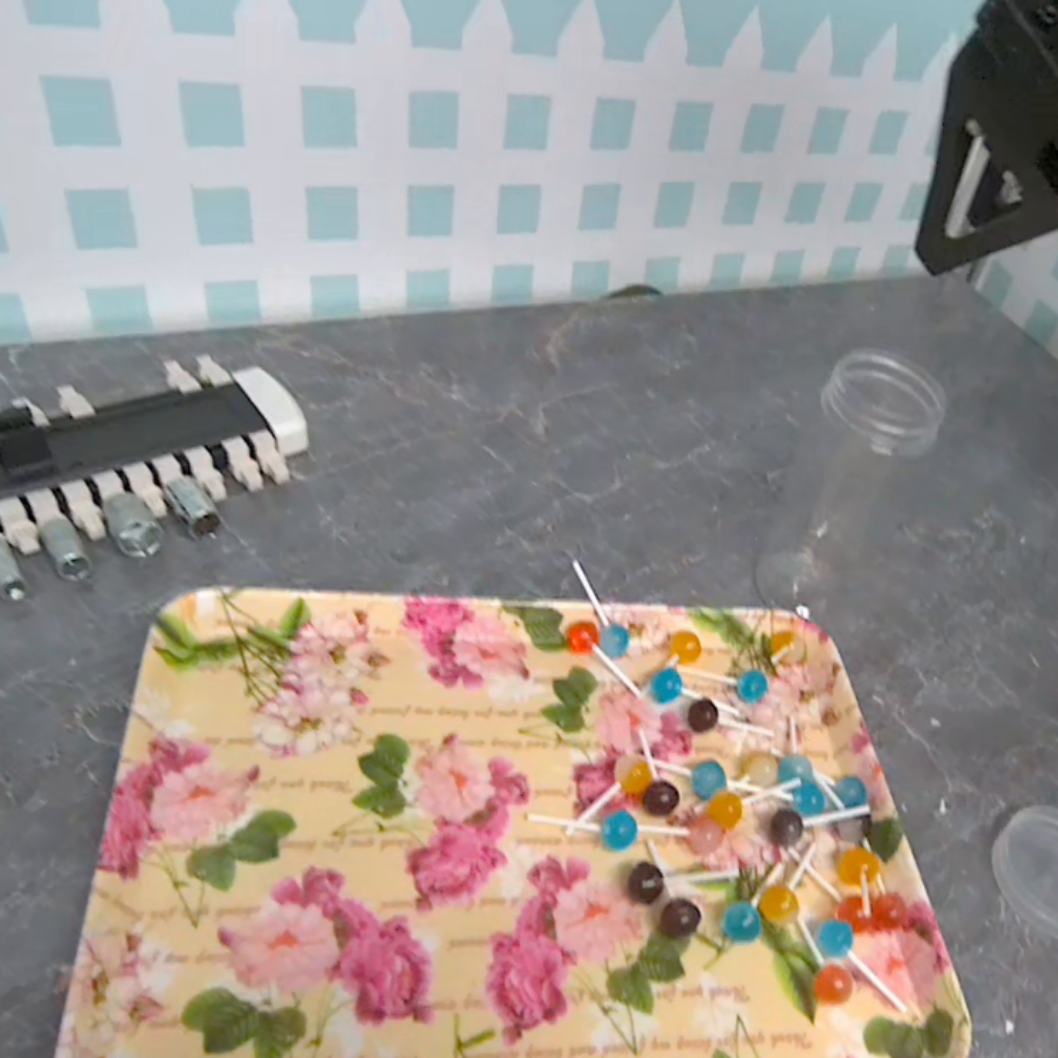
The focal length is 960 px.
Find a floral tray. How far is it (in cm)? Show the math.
Position in the image: (375, 964)
Endpoints: (93, 886), (906, 845)
Size in pixels = sqrt((906 - 93)^2 + (886 - 845)^2) = 814 px
Actual size: about 29.7 cm
Depth = focal length * actual size / size in pixels = 960 * 29.7 / 814 = 35.0 cm
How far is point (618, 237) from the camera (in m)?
0.675
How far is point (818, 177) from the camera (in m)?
0.730
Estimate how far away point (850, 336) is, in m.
0.699
